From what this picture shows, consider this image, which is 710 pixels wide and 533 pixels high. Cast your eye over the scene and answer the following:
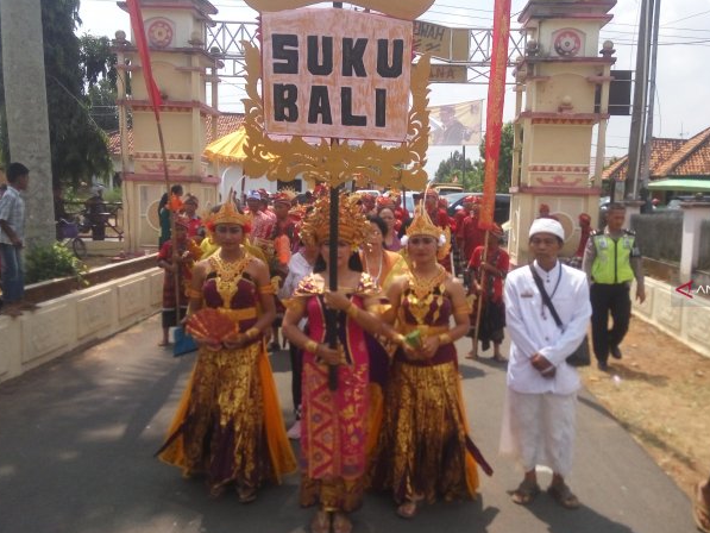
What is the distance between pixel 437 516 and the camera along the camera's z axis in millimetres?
3713

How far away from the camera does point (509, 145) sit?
40050mm

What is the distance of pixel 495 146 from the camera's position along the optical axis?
4.66m

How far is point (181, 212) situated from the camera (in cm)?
880

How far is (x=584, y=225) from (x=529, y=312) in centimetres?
817

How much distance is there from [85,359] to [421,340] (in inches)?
196

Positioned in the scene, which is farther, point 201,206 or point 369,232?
point 201,206

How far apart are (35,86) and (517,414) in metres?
7.63

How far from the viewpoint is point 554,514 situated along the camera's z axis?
3.74 m

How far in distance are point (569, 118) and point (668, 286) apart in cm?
672

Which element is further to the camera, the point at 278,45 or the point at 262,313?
the point at 262,313

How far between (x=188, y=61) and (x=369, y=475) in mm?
12938

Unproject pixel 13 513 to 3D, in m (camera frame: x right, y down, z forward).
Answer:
(-1.97, 1.43, 3.78)

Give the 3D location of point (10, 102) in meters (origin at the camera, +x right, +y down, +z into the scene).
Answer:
(-4.46, -2.12, 8.32)

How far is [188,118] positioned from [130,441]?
11335mm

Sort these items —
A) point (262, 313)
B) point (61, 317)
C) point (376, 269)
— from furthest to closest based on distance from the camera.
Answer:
point (61, 317) > point (376, 269) > point (262, 313)

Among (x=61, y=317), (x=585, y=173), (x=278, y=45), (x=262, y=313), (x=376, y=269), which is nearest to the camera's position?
(x=278, y=45)

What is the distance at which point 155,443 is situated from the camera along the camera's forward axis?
4.86 metres

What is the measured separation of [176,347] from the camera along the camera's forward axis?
5.46 m

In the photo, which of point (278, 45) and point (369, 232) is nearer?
point (278, 45)

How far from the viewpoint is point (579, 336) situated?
3.65 metres

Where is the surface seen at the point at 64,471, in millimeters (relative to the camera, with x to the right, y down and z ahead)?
(-1942, 1374, 4362)

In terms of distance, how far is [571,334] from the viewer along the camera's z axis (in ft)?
12.1
